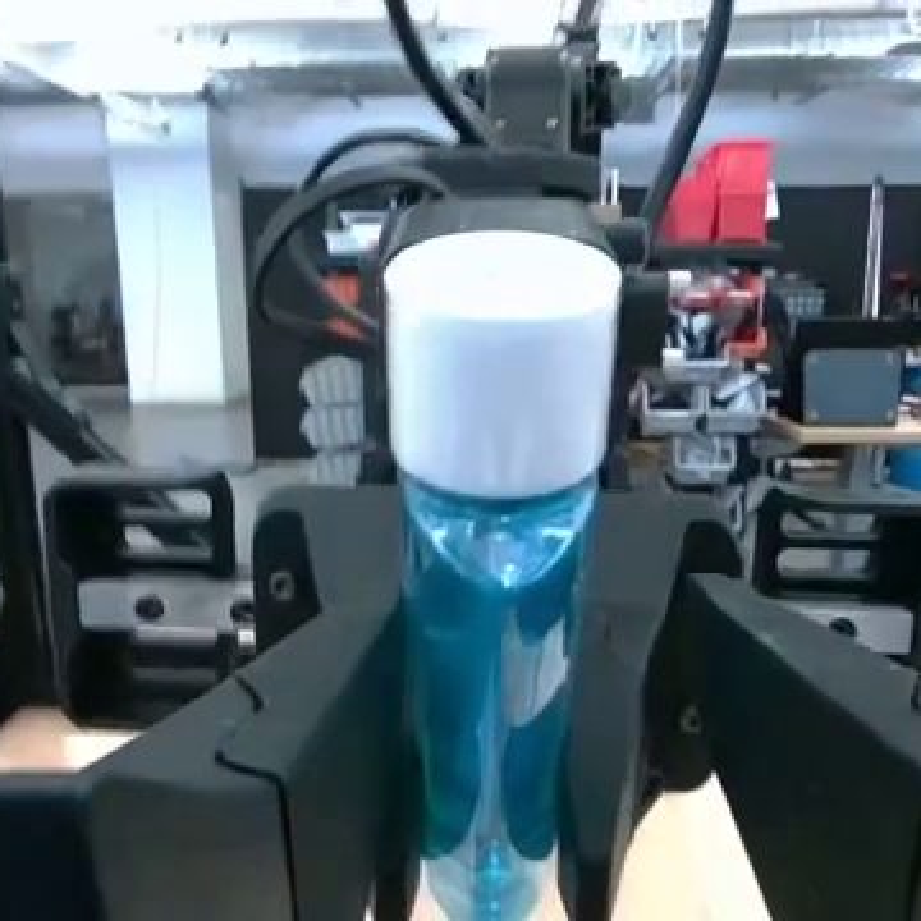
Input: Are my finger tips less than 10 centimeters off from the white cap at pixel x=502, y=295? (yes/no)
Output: yes
